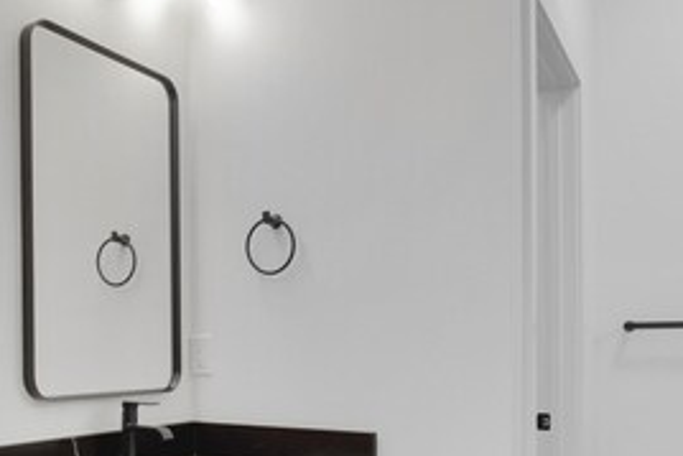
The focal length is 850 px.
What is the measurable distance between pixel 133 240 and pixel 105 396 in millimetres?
416

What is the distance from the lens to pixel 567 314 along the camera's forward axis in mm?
2965

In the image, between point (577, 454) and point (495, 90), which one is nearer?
point (495, 90)

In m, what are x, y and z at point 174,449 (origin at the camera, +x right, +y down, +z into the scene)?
(-0.45, 0.61, 2.23)

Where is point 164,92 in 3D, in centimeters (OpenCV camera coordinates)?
(-49, -37, 234)

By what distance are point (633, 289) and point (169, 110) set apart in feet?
6.03

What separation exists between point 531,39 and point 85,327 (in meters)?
1.25

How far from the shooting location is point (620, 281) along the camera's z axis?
10.8 feet

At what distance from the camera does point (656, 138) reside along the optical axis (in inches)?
131

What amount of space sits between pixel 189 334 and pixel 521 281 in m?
0.89

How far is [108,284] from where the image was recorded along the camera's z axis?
2.06 meters

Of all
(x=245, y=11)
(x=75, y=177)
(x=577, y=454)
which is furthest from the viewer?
(x=577, y=454)

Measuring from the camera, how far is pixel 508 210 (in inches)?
80.0

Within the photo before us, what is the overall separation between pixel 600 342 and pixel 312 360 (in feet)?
4.88

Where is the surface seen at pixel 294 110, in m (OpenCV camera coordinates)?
(-0.13, -0.30, 2.30)

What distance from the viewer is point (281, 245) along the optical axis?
2268mm

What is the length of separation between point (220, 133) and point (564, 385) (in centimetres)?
142

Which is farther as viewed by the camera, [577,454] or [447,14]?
[577,454]

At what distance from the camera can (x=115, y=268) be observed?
6.87ft

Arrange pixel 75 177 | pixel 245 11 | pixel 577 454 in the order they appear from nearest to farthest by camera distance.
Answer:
1. pixel 75 177
2. pixel 245 11
3. pixel 577 454

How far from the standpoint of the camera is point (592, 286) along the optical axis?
328 centimetres

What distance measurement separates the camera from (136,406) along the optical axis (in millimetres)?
2007

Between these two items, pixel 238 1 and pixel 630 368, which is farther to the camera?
pixel 630 368
